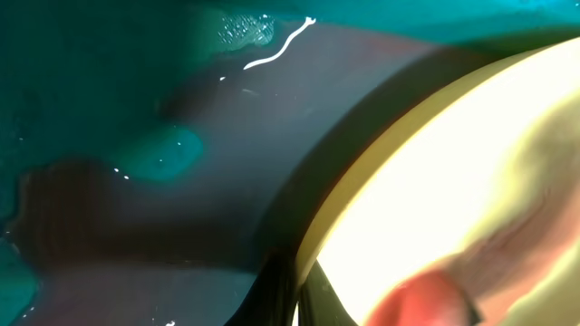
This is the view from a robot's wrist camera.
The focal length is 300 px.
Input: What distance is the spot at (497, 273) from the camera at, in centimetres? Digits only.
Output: 13.9
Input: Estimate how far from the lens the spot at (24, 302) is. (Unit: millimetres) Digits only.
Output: 74
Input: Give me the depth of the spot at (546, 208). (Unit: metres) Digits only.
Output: 0.129
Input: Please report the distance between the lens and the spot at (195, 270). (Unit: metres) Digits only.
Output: 0.088
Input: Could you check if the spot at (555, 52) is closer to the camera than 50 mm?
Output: No
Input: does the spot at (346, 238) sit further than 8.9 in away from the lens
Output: No
